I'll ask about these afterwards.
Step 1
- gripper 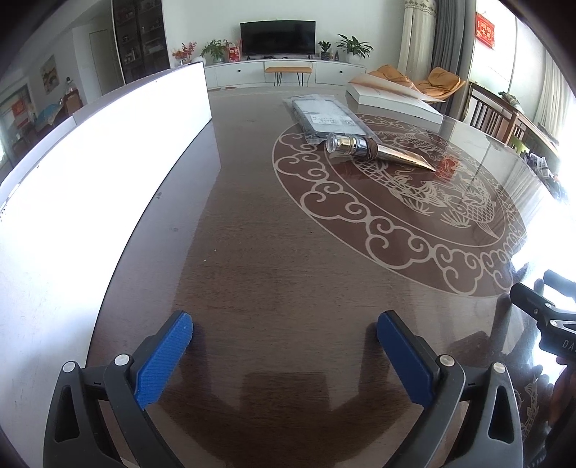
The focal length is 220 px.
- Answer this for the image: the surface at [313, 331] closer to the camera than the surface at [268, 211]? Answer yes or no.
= Yes
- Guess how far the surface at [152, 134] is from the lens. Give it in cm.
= 16.6
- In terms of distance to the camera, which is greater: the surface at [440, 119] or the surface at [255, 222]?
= surface at [440, 119]
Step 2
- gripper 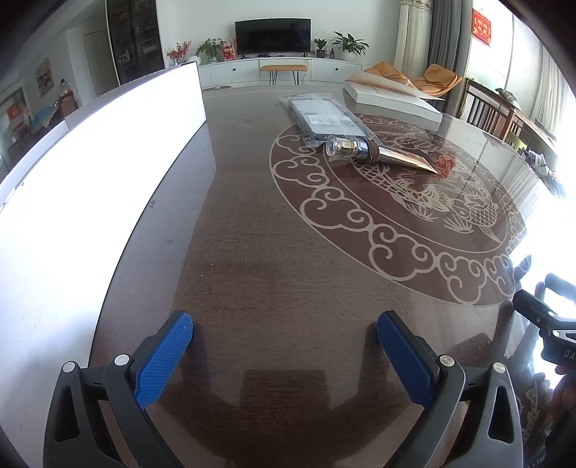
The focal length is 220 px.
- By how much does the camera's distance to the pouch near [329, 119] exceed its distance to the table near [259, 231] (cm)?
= 9.6
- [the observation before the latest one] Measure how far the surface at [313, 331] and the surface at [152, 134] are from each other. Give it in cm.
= 21.8
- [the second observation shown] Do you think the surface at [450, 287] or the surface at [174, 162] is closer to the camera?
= surface at [450, 287]
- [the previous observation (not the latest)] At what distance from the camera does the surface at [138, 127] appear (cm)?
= 14.4
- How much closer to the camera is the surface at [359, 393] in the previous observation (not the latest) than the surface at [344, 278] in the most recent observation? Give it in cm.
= 4.0
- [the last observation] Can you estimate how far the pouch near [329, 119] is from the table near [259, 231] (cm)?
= 20.0
